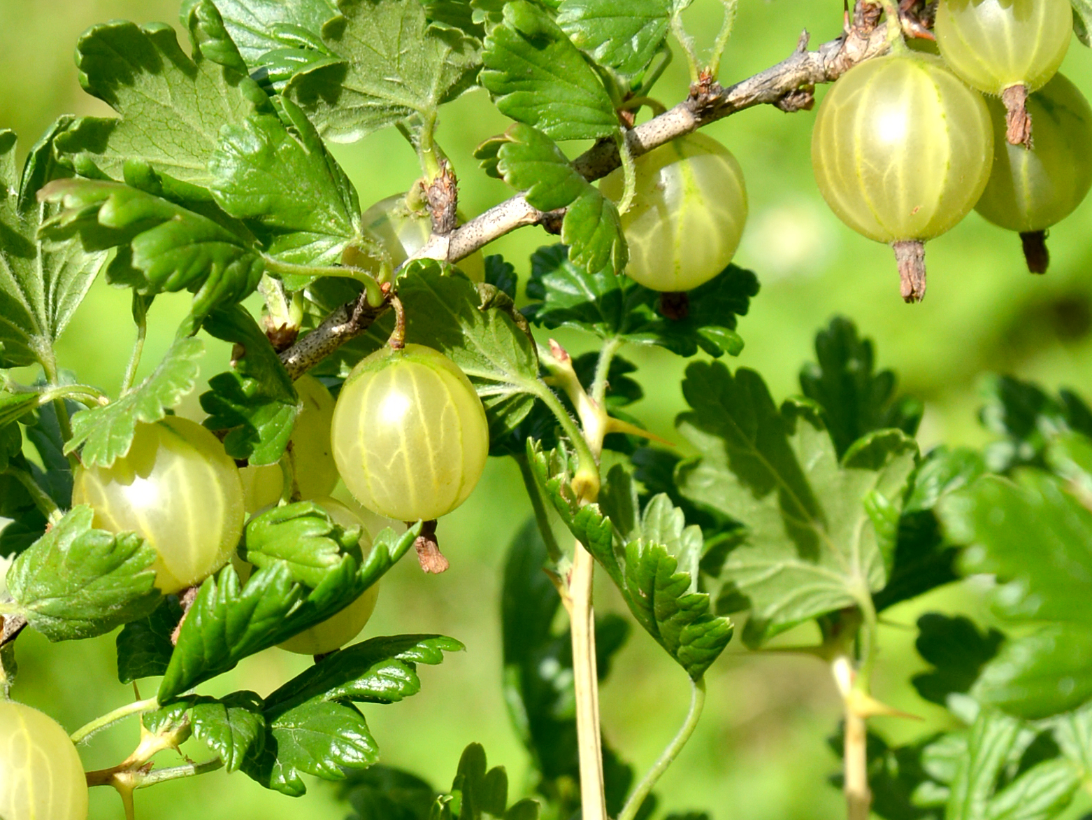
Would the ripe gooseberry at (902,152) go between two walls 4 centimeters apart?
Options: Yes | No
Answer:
Yes
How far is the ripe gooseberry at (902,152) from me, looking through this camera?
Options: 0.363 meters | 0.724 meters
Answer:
0.363 meters
